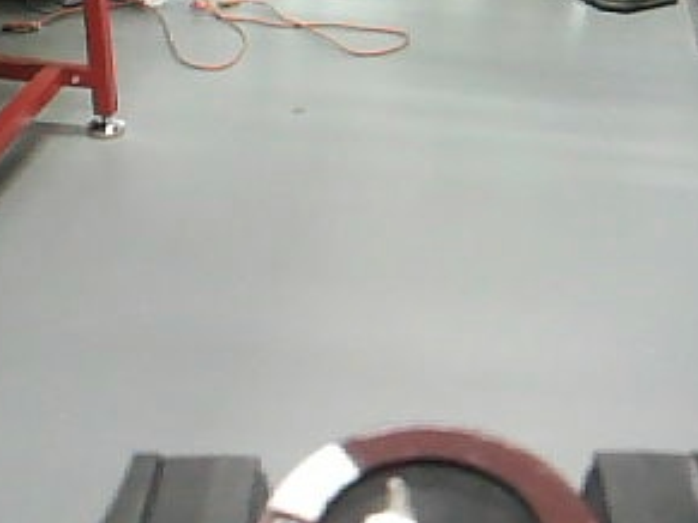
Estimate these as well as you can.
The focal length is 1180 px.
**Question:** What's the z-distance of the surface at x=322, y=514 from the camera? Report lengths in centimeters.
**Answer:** about 9.9 cm

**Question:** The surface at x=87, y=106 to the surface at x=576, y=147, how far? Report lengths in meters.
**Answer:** about 1.040 m

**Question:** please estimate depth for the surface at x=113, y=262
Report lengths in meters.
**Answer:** about 2.082 m

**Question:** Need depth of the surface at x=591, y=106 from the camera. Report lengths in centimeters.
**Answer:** about 257.4 cm

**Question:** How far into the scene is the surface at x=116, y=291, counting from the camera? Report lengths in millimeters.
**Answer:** about 2008 mm

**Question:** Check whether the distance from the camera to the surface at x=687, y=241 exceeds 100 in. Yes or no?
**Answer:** no

